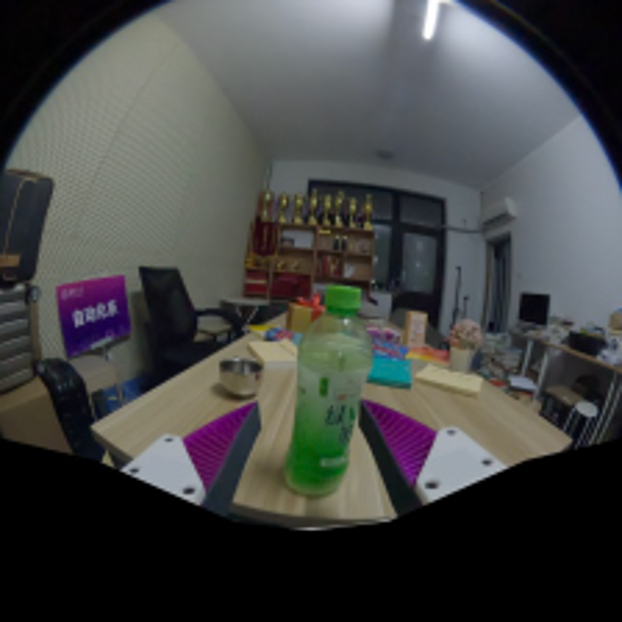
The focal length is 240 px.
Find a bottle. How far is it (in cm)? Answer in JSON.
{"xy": [334, 354], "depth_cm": 17.7}
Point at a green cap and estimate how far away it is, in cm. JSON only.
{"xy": [340, 298], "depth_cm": 19.1}
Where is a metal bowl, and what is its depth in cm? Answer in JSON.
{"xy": [240, 376], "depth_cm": 37.9}
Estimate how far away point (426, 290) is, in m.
3.49
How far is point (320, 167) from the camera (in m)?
3.35
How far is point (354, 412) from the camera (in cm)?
18.9
